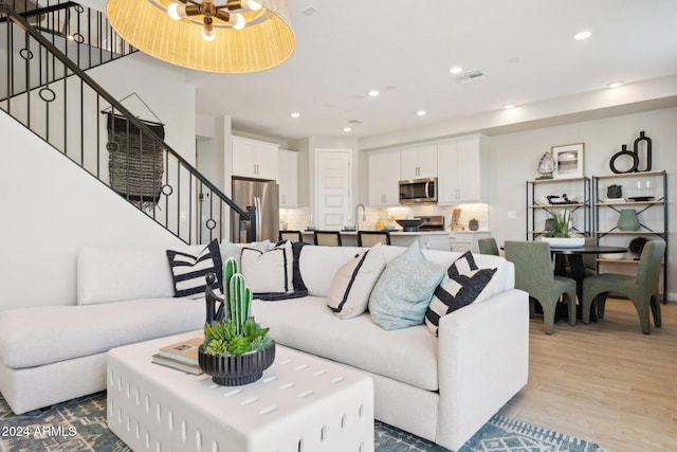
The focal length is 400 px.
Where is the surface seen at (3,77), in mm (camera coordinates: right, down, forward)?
(-3473, -1536, 4129)

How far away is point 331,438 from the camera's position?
53.4 inches

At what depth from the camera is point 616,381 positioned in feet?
8.52

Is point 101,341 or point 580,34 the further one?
point 580,34

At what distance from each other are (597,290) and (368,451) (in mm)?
3520

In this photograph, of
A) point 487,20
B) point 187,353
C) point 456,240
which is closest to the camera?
point 187,353

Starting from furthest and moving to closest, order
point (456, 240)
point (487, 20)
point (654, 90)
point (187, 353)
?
point (456, 240) > point (654, 90) > point (487, 20) > point (187, 353)

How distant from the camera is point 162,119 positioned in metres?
4.98

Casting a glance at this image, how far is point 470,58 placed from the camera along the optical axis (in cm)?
431

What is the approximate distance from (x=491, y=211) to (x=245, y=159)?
4431mm

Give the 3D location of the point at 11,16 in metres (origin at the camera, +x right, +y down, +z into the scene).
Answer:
(-2.31, -1.47, 2.80)

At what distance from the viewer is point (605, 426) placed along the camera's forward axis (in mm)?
2023

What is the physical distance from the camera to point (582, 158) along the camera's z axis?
6.05m

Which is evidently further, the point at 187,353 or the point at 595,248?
the point at 595,248

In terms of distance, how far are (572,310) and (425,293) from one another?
2.64 m

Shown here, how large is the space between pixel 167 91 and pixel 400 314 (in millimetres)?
4344

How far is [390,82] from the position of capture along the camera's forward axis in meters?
4.99

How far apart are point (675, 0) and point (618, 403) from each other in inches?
123

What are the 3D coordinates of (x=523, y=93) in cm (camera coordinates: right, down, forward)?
(253, -181, 545)

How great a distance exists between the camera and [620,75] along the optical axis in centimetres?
478

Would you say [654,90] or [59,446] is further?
[654,90]

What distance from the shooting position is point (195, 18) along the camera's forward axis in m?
1.92

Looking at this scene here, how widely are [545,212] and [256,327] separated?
6.26 m
